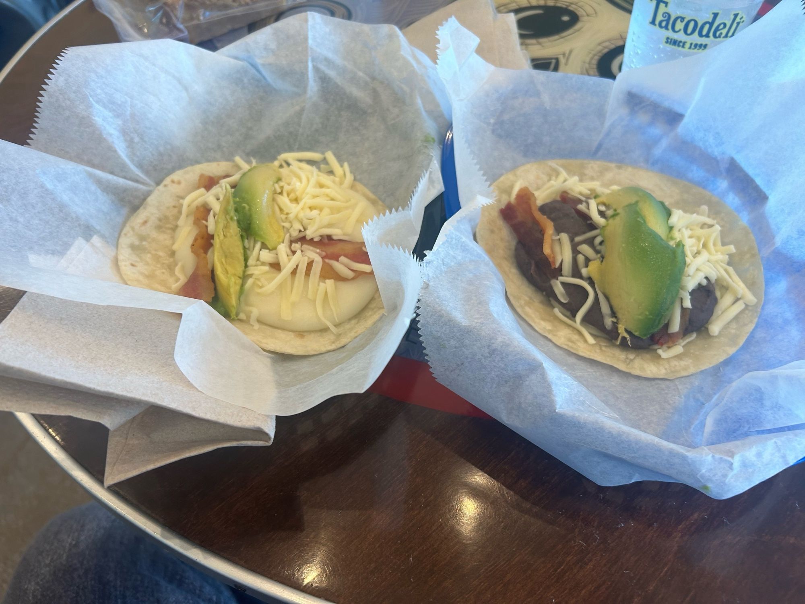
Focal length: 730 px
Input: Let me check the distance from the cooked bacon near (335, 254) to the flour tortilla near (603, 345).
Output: Approximately 14.1 cm
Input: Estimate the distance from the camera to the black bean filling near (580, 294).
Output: Approximately 36.4 cm
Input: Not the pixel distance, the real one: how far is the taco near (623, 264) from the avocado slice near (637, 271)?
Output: Approximately 0.8 cm
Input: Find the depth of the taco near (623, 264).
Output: Approximately 34.9 cm
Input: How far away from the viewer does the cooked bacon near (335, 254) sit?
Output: Approximately 37.2 cm
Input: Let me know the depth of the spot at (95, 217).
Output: Approximately 37.0 cm
